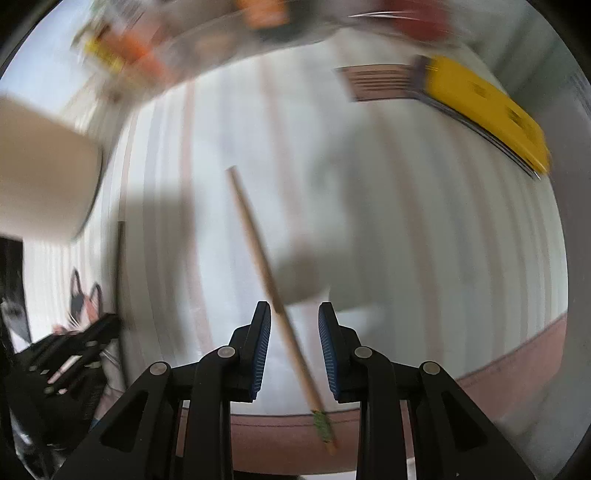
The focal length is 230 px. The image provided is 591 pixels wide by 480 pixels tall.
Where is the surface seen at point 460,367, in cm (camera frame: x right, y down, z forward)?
(12.9, 9.1, 12.6)

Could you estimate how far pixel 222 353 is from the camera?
72 mm

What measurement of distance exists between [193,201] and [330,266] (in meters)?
0.119

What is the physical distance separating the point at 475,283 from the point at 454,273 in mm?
23

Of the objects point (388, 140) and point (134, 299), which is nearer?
point (388, 140)

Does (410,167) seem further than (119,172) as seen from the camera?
No

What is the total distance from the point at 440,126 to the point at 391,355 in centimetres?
18.8

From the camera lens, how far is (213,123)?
175mm

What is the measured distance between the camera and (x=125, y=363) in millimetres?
172

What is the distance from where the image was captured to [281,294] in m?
0.153

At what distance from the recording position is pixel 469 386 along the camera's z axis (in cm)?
12.2

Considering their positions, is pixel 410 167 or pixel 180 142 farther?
pixel 180 142

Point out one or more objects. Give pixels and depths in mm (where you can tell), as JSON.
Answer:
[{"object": "yellow book", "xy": [491, 110]}, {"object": "wooden chopstick", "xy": [258, 247], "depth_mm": 158}]

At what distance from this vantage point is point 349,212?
15.1 cm

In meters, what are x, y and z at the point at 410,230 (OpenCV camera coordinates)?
(0.080, -0.015, 0.143)

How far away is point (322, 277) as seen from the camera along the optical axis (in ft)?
0.492

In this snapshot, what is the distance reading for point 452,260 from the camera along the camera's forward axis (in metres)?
0.136

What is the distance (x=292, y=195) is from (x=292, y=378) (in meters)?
0.131
